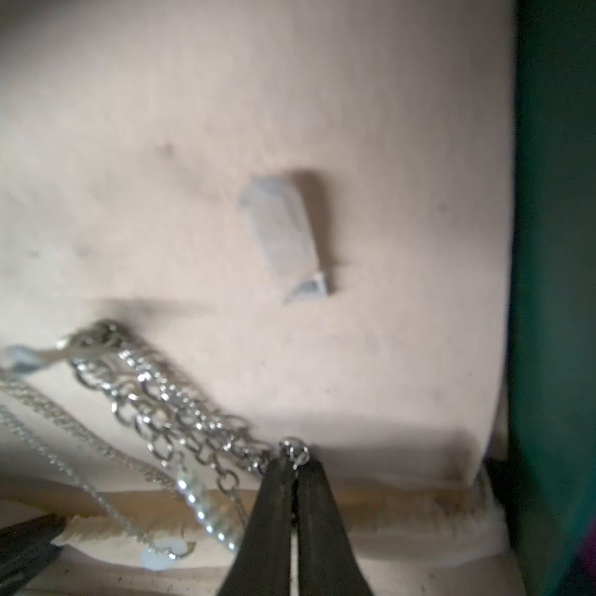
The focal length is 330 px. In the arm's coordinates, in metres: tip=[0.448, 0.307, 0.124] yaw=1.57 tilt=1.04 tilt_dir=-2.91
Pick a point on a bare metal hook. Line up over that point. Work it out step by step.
Bare metal hook: pixel (285, 237)
Where the gripper would land: (286, 482)
Error right in the image: about 0.024 m
Error up in the image: about 0.028 m
Image right, in the arm's axes = (cos(yaw), sin(yaw)) = (cos(1.57), sin(1.57)) = (0.001, 1.000)
Image up, in the arm's axes = (-sin(yaw), cos(yaw)) = (-1.000, 0.001)
Move = error right * image right + error up * image up = 0.024 * (0.001, 1.000) + 0.028 * (-1.000, 0.001) = (-0.028, 0.024) m
Goal = tip + move = (0.448, 0.307) + (-0.028, 0.024) = (0.420, 0.331) m
Distance to move = sqrt((-0.028)^2 + 0.024^2) = 0.037 m
Lined up before the move (within 0.02 m)? 0.037 >= 0.02, so no
